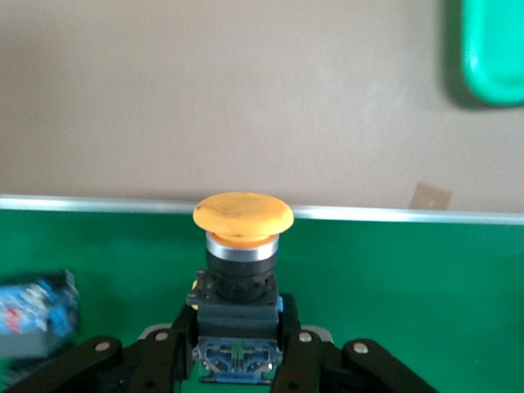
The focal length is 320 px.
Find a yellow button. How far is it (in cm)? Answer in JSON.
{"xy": [244, 220], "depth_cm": 11.3}
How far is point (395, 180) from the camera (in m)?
0.245
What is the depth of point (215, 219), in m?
0.114
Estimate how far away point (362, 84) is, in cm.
23.6
